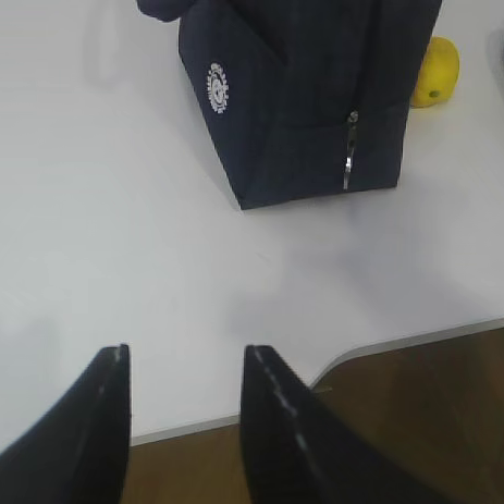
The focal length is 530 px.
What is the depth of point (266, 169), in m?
0.38
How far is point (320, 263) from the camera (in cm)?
39.5
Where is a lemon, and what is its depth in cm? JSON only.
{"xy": [437, 73], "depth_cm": 45.2}
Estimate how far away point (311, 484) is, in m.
0.07
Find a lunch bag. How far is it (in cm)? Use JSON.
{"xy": [307, 98], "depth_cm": 32.6}
